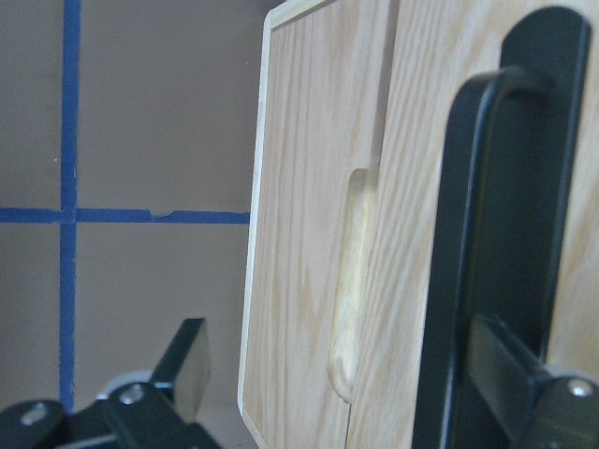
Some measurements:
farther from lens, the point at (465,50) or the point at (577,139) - the point at (465,50)
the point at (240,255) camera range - 0.37 metres
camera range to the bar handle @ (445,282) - 0.14 metres
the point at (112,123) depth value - 0.31 metres
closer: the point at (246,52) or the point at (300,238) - the point at (300,238)
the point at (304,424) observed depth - 0.28 metres
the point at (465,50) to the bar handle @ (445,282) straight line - 0.09 metres
